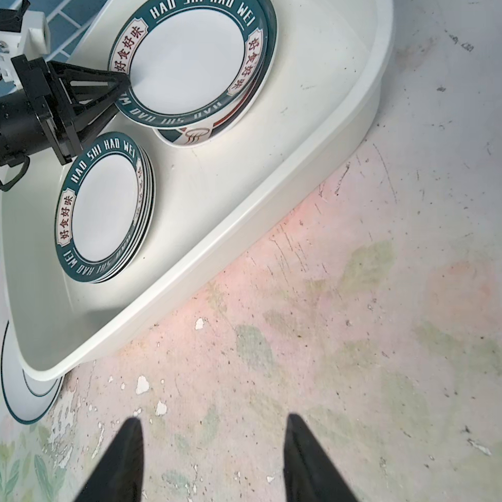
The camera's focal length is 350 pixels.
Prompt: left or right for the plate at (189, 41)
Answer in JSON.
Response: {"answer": "left"}

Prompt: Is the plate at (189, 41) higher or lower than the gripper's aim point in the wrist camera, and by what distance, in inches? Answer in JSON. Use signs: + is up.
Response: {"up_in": 4}

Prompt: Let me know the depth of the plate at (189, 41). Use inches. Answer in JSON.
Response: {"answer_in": 15}

